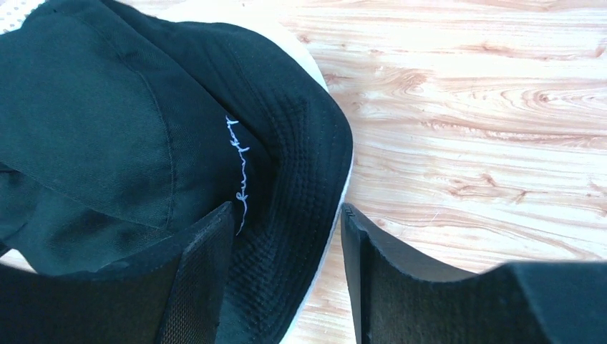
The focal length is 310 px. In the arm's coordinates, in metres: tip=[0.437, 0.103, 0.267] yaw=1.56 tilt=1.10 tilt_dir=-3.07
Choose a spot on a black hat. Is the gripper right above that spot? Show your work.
Black hat: at (170, 120)
Spot straight below the gripper: (298, 215)
Offset right in the image ≈ -0.049 m
Offset up in the image ≈ 0.038 m
Image right, in the arm's axes = (cos(yaw), sin(yaw)) = (cos(1.56), sin(1.56)) = (0.011, 1.000)
Image up, in the arm's axes = (-sin(yaw), cos(yaw)) = (-1.000, 0.011)
Move = offset right × image right + offset up × image up = -0.049 × (0.011, 1.000) + 0.038 × (-1.000, 0.011) = (-0.039, -0.049) m
New position = tip + move = (0.437, 0.103) + (-0.039, -0.049) = (0.398, 0.054) m
Distance to move = √((-0.039)² + (-0.049)²) = 0.063 m
Lined up (within 0.02 m)? 0.063 ≥ 0.02, so no
